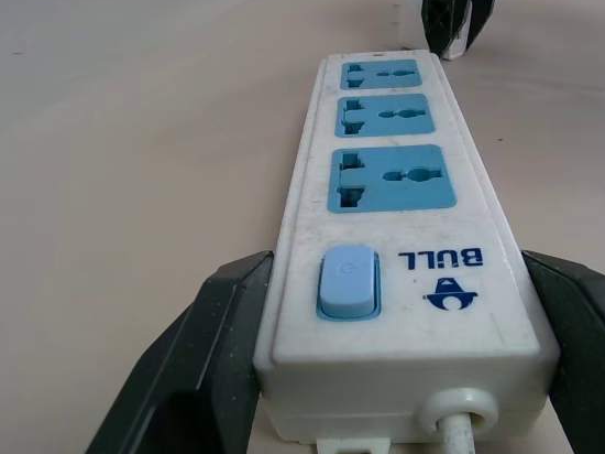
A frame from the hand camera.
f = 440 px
### Judging by the image, how wide do you think the power strip @ x=404, y=322 is, in meters? Tell me briefly.
Somewhere near 0.058m.

### Find the depth of the power strip @ x=404, y=322. Give it in meters. Tell me briefly.
I'd say 0.081m.

### how wide the blue switch @ x=348, y=294 is, in meters? Tell me briefly.
Just about 0.011m.

### How far away does the blue switch @ x=348, y=294 sit from the point where this was shot, in meters? Tell me briefly.
The blue switch @ x=348, y=294 sits about 0.083m away.

